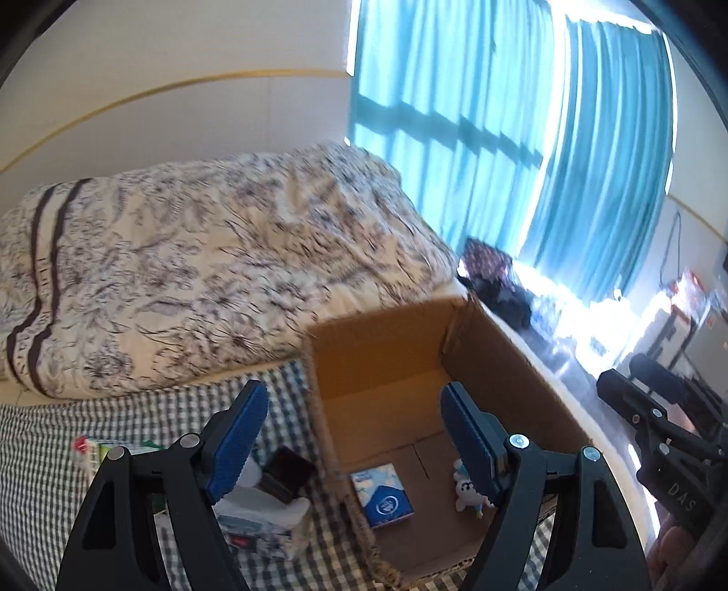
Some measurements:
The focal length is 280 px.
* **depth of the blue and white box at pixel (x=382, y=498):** 26.5 cm
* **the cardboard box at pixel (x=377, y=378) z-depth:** 39.8 cm
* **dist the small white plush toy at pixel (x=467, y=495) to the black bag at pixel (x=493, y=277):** 170.9 cm
